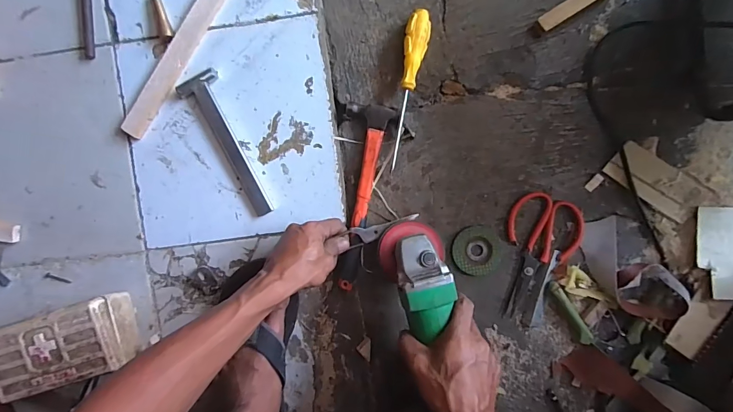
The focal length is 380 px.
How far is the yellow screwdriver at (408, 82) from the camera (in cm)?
52.7
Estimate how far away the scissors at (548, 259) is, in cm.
53.5
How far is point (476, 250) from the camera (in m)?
0.539
